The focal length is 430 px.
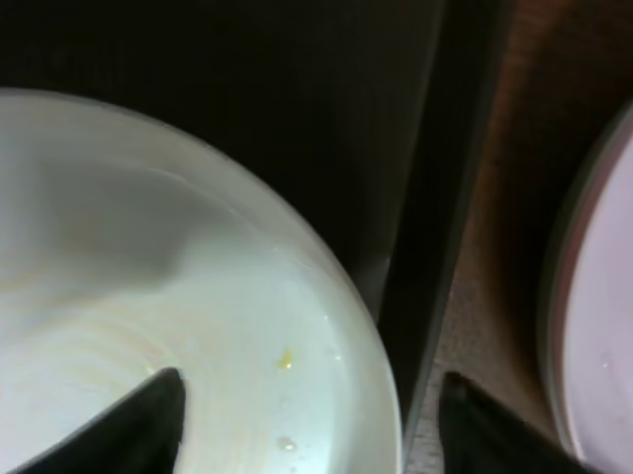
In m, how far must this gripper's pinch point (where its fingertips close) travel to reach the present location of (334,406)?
0.026

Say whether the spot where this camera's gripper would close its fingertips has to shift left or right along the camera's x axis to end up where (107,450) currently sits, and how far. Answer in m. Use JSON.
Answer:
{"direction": "left", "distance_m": 0.028}

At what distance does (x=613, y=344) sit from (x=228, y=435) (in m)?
0.120

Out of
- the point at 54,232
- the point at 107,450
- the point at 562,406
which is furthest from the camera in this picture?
the point at 562,406

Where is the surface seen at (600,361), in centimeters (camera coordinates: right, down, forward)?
(8.8, 3.9, 13.3)

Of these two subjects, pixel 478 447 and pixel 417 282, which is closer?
pixel 478 447

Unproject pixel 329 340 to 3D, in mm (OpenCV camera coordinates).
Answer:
(3, 27, 113)

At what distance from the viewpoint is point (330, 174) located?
0.125 m

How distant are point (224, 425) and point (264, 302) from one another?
0.038 metres

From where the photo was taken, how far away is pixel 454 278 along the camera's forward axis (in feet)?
0.440

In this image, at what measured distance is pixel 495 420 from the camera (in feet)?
0.229

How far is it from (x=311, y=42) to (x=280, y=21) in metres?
0.010

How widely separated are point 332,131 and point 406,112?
2.3 cm

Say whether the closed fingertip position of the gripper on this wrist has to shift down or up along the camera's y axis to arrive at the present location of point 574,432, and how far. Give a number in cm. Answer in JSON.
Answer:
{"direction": "down", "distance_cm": 2.3}

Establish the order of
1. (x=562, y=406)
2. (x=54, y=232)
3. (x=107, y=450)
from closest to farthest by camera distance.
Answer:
(x=107, y=450) → (x=54, y=232) → (x=562, y=406)

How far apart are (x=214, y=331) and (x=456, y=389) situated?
0.203 feet

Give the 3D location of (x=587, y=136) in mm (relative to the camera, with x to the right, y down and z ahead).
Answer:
(83, -31, 132)

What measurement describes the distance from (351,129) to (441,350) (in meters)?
0.075

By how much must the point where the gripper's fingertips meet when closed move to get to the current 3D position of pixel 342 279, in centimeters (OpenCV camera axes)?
(0.9, -2.3, 1.7)

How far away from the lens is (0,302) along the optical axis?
105 millimetres

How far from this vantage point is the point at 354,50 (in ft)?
0.400

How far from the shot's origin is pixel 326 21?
0.121m

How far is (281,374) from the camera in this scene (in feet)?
0.379

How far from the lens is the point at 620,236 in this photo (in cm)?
13.0

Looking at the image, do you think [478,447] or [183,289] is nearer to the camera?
[478,447]

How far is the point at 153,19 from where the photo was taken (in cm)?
11.4

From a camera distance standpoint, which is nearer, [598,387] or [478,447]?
[478,447]
